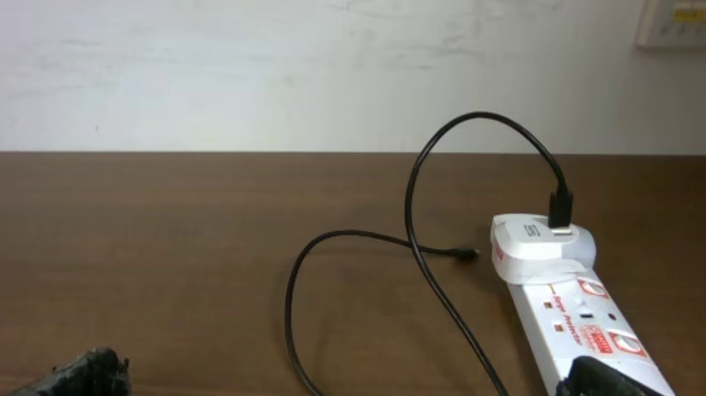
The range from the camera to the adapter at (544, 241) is 33.5 centimeters.
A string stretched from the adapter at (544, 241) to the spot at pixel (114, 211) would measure 42.2 centimeters.
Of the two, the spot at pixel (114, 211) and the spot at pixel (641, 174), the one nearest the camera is the spot at pixel (114, 211).
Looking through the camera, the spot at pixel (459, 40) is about 55.6 centimeters away.
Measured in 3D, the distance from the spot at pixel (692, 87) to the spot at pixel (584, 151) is 14.3 centimeters.
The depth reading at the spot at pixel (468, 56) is 56.4 centimeters.
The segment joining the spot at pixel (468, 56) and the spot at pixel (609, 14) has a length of 16.5 centimeters.
